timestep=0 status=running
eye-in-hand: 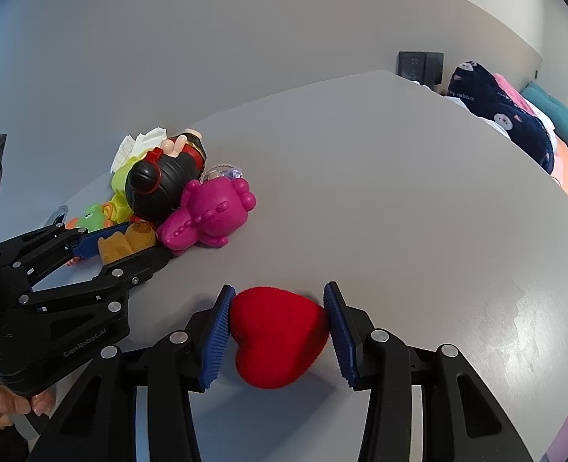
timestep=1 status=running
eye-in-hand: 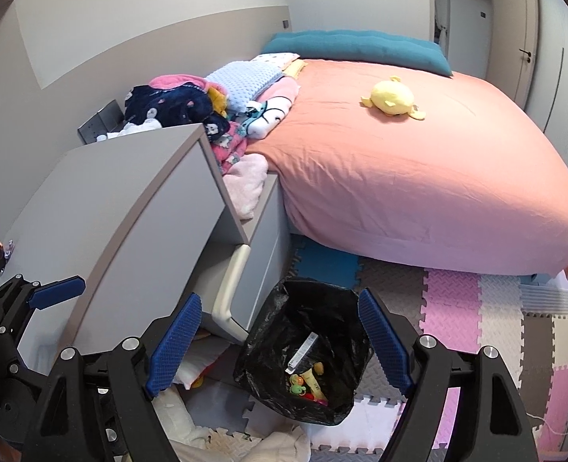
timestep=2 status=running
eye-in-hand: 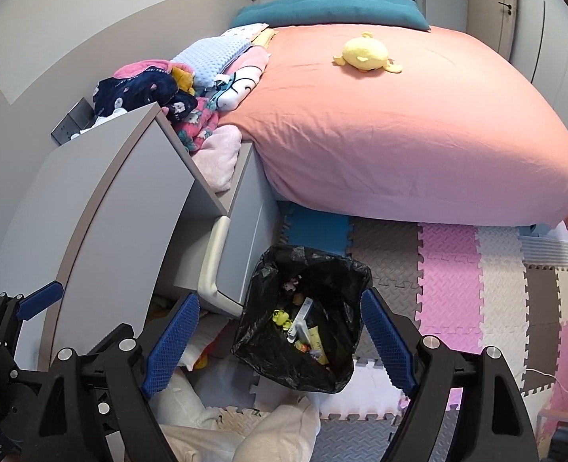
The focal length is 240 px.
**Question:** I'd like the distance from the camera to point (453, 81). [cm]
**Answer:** About 64.3cm

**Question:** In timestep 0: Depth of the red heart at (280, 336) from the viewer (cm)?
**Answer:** About 8.8cm

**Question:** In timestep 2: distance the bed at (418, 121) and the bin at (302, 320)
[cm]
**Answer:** About 72.7cm

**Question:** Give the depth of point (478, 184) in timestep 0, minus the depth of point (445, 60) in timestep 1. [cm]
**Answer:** -97.4cm

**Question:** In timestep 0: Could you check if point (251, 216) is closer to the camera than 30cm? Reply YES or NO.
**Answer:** YES

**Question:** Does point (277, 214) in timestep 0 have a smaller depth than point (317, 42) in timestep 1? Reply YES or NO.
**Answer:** YES

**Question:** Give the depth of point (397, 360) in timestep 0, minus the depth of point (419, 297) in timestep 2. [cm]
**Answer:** -68.8cm

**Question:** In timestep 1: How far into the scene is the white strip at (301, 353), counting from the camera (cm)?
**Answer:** About 74.9cm

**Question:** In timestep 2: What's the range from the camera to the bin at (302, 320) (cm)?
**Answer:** About 77.7cm

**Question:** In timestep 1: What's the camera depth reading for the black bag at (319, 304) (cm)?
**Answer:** About 72.1cm

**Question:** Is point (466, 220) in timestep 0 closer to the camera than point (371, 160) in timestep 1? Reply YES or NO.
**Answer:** YES

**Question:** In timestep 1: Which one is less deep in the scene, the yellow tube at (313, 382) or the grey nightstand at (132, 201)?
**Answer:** The grey nightstand

